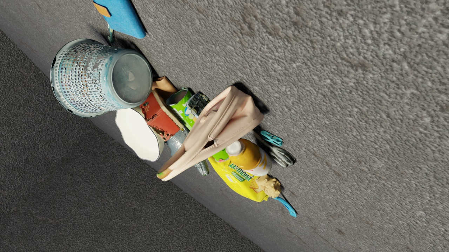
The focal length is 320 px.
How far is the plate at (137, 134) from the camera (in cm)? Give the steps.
Edges: (120, 109), (156, 160)
Actual span across the view ~ 20.1 cm
Span in pixels = sqrt((156 - 120)**2 + (160 - 109)**2) = 62 px
Distance = focal length * actual span / span in pixels = 320 * 20.1 / 62 = 103.7 cm
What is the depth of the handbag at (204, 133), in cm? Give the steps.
Edges: (157, 174), (252, 99)
Actual span across the view ~ 25.4 cm
Span in pixels = sqrt((252 - 157)**2 + (174 - 99)**2) = 121 px
Distance = focal length * actual span / span in pixels = 320 * 25.4 / 121 = 67.2 cm
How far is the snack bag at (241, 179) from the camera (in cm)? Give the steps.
Edges: (208, 159), (268, 198)
Actual span across the view ~ 23.6 cm
Span in pixels = sqrt((268 - 208)**2 + (198 - 159)**2) = 72 px
Distance = focal length * actual span / span in pixels = 320 * 23.6 / 72 = 104.9 cm
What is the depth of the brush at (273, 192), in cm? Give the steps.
Edges: (255, 182), (295, 211)
Actual span across the view ~ 15.7 cm
Span in pixels = sqrt((295 - 255)**2 + (211 - 182)**2) = 49 px
Distance = focal length * actual span / span in pixels = 320 * 15.7 / 49 = 102.5 cm
